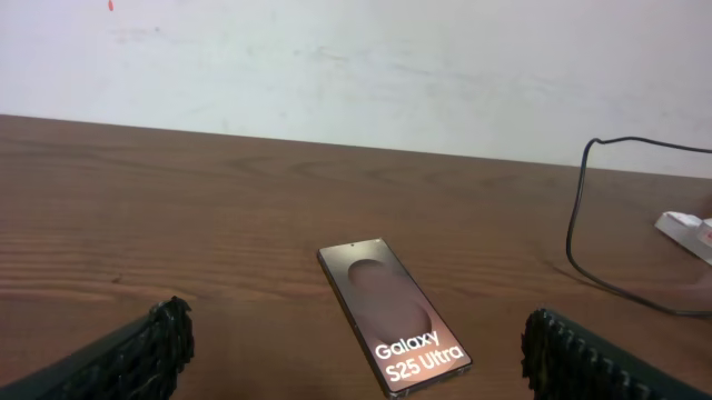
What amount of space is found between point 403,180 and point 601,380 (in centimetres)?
47.7

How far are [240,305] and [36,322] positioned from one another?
139 millimetres

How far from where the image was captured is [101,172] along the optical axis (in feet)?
1.376

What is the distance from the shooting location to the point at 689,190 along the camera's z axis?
0.736m

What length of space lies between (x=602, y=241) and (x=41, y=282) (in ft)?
2.049

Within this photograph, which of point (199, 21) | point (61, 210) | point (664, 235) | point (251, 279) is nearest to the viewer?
point (251, 279)

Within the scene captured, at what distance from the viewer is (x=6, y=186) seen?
14.57 inches

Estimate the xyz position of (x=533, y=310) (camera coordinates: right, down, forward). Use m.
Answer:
(0.174, 0.109, 0.357)

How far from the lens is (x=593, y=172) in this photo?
2.361 ft

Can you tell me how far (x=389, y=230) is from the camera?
1.401 ft

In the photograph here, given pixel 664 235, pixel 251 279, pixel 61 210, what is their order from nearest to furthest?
pixel 251 279
pixel 61 210
pixel 664 235

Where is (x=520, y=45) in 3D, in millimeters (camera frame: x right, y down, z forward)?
(257, -249, 572)

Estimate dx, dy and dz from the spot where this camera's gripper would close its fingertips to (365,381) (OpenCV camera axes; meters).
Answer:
(0.006, 0.098, 0.166)

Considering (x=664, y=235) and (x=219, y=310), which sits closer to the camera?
(x=219, y=310)

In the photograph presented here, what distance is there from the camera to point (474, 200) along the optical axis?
53.1cm

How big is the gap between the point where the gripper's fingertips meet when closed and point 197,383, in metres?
0.199

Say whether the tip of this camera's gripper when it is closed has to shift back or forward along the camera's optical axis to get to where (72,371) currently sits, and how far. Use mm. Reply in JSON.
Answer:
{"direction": "back", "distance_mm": 33}

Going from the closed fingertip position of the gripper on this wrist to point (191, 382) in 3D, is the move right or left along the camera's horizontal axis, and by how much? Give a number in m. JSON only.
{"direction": "left", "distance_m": 0.110}

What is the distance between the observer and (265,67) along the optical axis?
0.521 metres

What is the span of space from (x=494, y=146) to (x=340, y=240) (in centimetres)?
40.7

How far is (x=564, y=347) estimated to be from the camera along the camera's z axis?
0.081m

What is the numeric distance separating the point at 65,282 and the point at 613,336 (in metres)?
0.489

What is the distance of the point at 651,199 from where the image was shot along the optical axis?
662 millimetres

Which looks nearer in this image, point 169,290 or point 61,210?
point 169,290

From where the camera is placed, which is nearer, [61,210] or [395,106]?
[61,210]

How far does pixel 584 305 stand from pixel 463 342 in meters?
0.164

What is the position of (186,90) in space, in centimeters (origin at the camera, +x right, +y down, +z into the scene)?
(-24.8, -15.9, 51.7)
